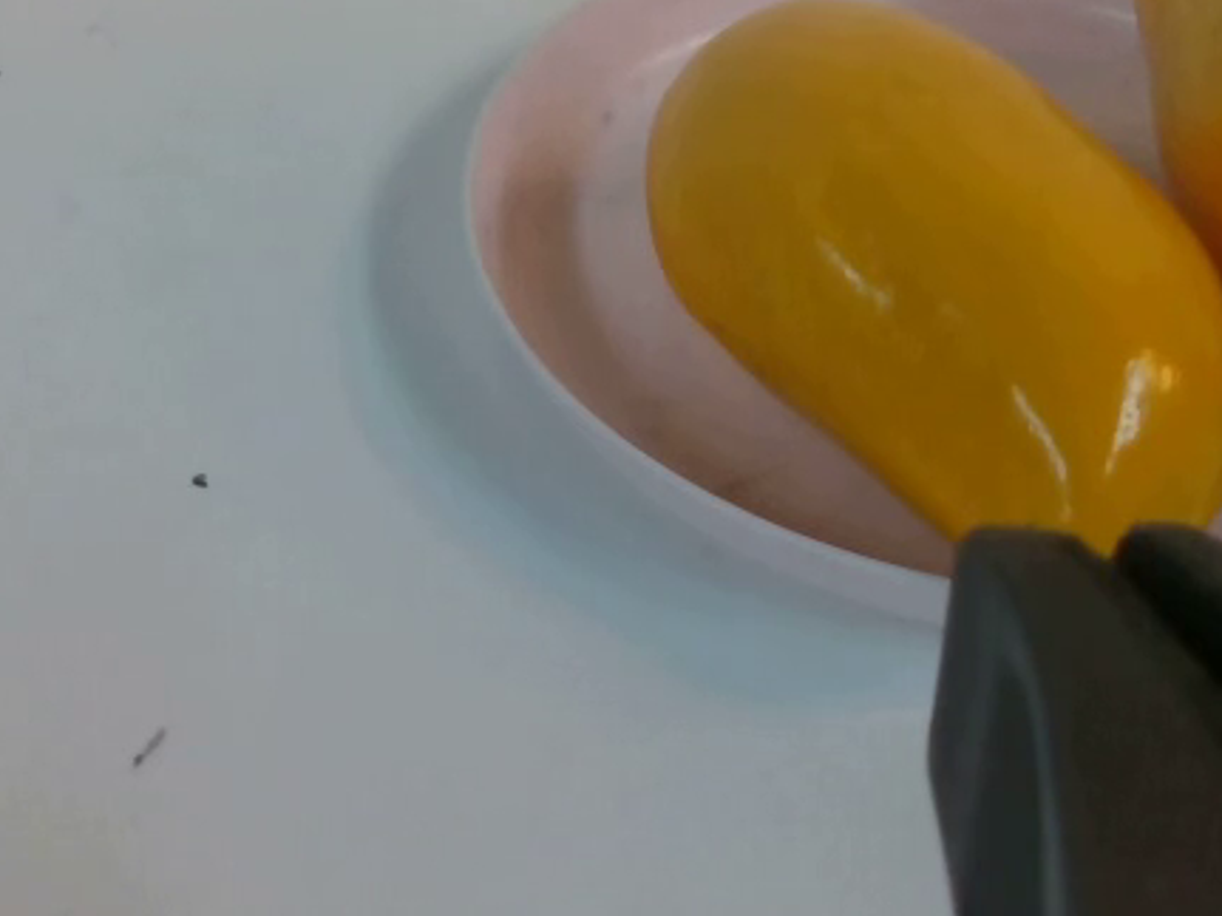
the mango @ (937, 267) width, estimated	5.9 centimeters.
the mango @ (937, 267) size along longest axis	10.8 centimeters.
